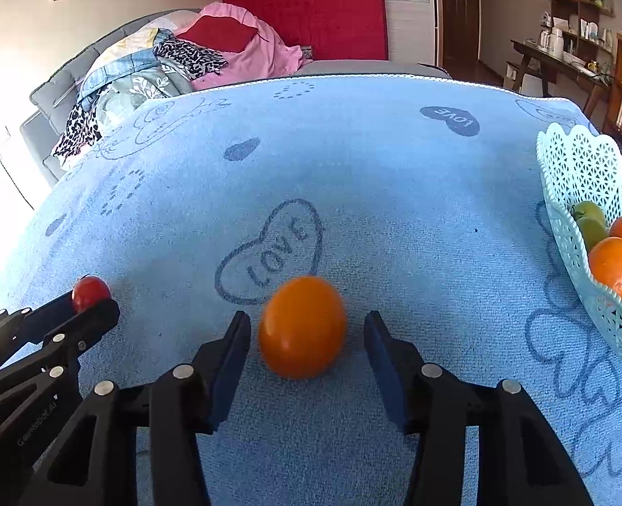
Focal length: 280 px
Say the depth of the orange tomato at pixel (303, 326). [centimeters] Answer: Roughly 10.4 centimeters.
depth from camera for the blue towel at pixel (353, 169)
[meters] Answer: Roughly 0.203 meters.
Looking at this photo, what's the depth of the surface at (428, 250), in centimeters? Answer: Roughly 15.0 centimeters.
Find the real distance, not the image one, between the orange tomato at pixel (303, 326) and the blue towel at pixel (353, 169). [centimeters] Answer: Roughly 13.9 centimeters.
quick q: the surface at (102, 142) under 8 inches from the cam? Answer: No.
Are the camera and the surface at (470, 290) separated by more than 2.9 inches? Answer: Yes.
